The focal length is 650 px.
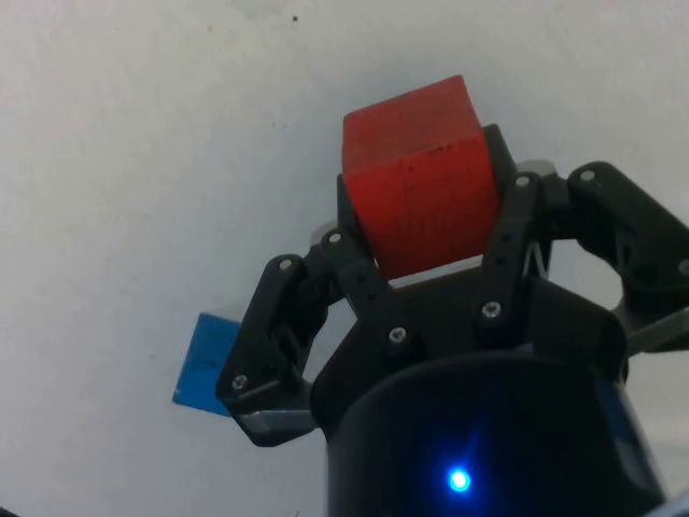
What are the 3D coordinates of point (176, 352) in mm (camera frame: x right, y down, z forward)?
(-135, 66, 521)

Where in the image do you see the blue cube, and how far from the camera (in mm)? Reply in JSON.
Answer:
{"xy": [207, 362], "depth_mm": 461}

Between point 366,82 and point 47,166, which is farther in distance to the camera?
point 47,166

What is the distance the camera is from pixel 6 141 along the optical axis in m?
0.408

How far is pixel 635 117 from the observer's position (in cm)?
39.0

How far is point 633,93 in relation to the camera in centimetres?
38.1

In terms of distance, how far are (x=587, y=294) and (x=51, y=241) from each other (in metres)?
0.380

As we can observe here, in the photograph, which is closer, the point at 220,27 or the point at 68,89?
the point at 220,27

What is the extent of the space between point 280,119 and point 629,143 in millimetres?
212

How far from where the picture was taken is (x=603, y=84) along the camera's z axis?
37.8 centimetres

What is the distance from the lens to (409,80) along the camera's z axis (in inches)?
14.89

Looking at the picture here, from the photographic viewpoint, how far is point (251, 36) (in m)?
0.364

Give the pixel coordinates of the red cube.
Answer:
(422, 177)

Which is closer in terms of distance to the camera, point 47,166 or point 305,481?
point 47,166

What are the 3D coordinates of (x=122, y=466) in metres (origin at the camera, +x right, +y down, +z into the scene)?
(-0.210, 0.184, 0.616)

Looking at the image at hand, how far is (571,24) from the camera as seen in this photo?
14.07 inches

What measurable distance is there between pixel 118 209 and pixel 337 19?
19.2 cm

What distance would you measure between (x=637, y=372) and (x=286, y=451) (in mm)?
308

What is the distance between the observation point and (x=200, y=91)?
0.385 metres
